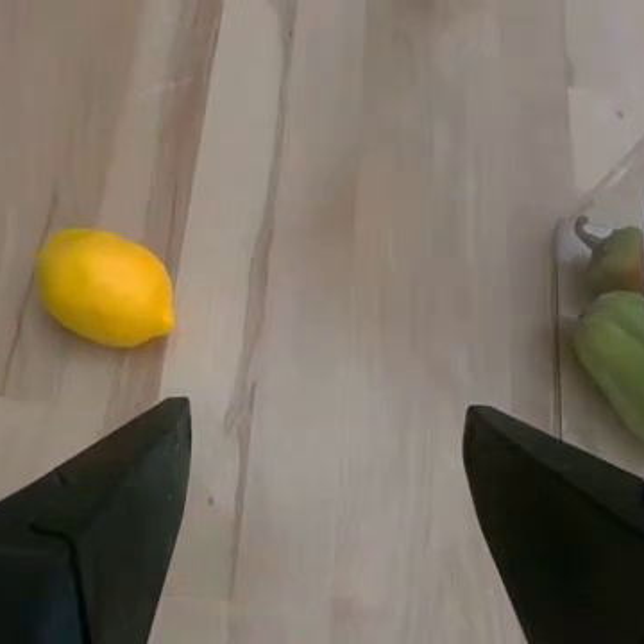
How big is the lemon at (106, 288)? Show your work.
Actual size ≈ 6.4 cm
Endpoints: (38, 261), (172, 315)
Size in pixels = √((172 − 38)² + (315 − 261)²) = 144 px
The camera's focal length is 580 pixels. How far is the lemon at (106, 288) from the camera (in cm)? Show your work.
Distance = focal length × actual size ÷ size in pixels = 580 × 6.4 ÷ 144 = 25.8 cm
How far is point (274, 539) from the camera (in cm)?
27.4
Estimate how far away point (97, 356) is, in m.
0.288
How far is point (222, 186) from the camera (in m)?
0.327
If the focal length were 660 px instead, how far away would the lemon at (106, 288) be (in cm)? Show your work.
Distance = focal length × actual size ÷ size in pixels = 660 × 6.4 ÷ 144 = 29.3 cm
